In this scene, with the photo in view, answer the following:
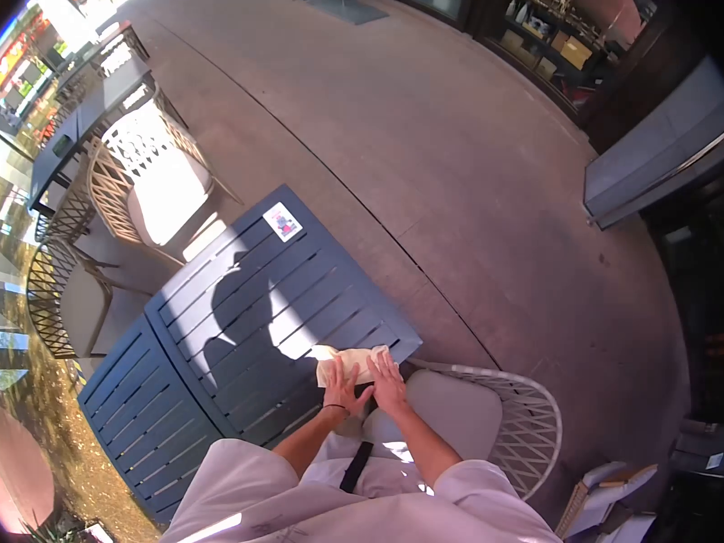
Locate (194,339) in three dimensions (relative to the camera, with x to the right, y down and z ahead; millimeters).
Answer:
(-522, 209, 734)

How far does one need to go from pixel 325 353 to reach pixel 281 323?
155 mm

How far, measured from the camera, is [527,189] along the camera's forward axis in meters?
1.728

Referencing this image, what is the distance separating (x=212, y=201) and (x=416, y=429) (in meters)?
1.781

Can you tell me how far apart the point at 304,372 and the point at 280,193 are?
0.563 m

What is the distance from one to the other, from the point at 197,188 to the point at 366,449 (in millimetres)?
1303

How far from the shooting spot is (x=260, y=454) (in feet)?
1.080

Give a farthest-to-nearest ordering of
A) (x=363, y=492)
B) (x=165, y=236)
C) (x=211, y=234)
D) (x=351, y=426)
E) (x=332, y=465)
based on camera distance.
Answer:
(x=211, y=234)
(x=165, y=236)
(x=351, y=426)
(x=332, y=465)
(x=363, y=492)

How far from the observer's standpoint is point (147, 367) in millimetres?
701

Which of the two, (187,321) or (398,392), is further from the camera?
(187,321)

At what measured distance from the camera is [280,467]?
31.3 centimetres

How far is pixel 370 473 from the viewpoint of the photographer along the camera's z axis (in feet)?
1.531

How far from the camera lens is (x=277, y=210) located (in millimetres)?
832

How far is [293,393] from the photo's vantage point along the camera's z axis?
72.3 cm

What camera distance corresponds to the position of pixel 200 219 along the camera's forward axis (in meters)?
1.628

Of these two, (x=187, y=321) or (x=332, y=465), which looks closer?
(x=332, y=465)

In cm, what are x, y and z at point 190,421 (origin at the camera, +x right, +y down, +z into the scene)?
(-55.7, 49.0, 68.0)

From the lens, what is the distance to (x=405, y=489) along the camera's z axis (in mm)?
446

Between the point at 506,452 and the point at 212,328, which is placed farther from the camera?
the point at 506,452

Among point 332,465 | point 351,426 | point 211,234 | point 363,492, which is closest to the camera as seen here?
point 363,492

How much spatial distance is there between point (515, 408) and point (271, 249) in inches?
43.06

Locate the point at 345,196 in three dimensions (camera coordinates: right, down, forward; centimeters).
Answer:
(-10.3, -47.4, 172.0)

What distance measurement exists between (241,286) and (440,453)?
0.686m
